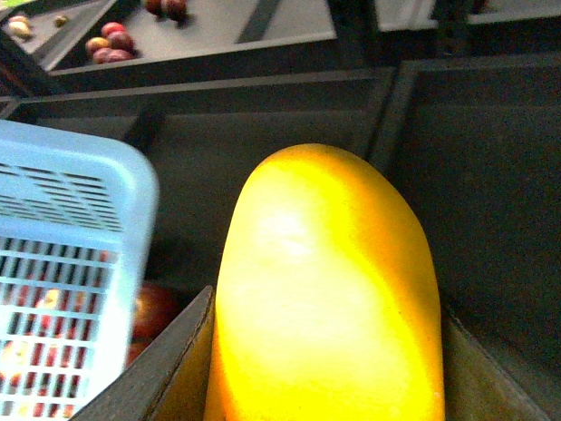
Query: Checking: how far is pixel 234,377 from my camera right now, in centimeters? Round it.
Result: 8 centimeters
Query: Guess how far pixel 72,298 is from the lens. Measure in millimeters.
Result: 372 millimeters
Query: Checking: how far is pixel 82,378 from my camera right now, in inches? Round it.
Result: 14 inches
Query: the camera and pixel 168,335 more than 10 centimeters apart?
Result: no
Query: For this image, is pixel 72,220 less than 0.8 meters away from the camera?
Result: yes
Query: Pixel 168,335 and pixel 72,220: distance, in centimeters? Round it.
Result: 31 centimeters
